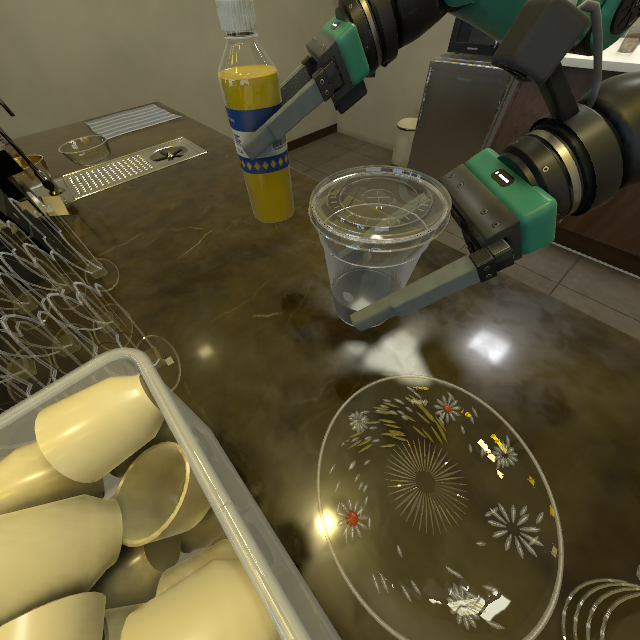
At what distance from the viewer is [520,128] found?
1.519m

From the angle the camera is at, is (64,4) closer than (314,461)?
No

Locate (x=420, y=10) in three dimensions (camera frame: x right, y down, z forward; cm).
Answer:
(9.1, -28.1, 22.4)

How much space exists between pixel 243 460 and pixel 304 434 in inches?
2.94

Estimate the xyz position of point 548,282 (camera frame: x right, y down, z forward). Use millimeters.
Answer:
(1457, -239, 1572)

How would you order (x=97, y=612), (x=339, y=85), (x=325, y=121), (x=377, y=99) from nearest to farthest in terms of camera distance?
(x=97, y=612) → (x=339, y=85) → (x=377, y=99) → (x=325, y=121)

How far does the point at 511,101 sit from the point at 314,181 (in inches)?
67.48

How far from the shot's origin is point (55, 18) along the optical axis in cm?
147.7

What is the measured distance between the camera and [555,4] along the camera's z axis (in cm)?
10.6

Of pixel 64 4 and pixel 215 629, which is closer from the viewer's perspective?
pixel 215 629

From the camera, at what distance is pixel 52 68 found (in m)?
1.569

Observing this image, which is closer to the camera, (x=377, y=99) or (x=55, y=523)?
(x=55, y=523)

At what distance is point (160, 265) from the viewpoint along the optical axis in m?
0.491

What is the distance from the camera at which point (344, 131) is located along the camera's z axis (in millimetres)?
3145

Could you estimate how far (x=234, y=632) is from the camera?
107 millimetres

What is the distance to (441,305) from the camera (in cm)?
39.7

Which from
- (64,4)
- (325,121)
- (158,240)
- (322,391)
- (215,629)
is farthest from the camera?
(325,121)

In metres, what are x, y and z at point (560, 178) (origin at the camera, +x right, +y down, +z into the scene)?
(0.143, -0.084, 0.146)

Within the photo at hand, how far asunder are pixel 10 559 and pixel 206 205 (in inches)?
25.55

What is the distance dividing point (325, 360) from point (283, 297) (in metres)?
0.140

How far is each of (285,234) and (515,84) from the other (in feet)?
6.665

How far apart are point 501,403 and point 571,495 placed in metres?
0.098

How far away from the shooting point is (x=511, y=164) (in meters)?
0.163
